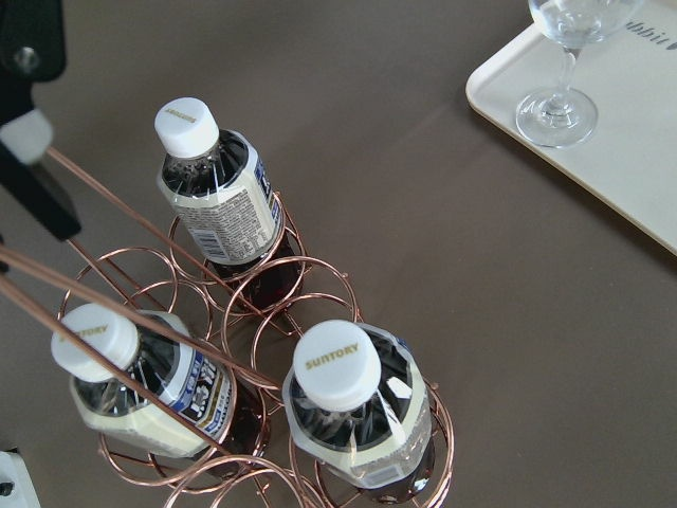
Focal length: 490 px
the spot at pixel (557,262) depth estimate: 0.394 meters
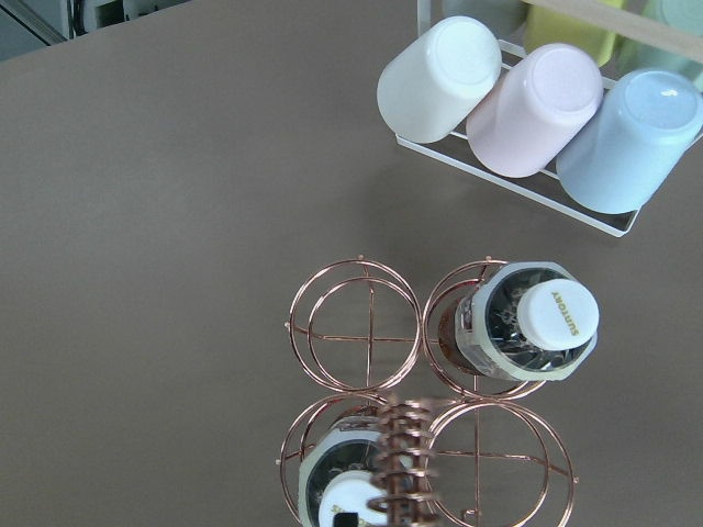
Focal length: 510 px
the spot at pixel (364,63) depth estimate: 0.530 meters
